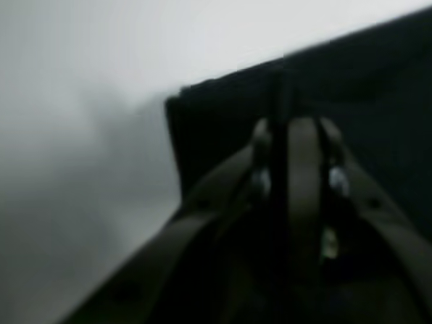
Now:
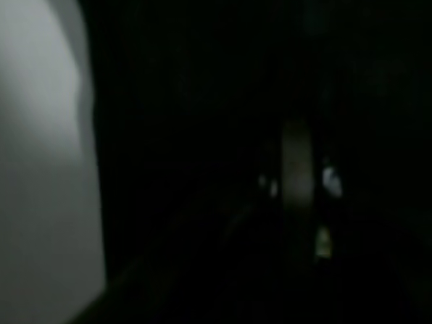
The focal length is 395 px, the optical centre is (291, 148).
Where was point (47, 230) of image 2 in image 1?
out of view
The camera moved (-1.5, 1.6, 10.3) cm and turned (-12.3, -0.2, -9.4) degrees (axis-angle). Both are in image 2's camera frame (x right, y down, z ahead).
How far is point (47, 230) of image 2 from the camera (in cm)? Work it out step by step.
In image 1: out of view, so can't triangulate
Depth ~ 13.4 cm
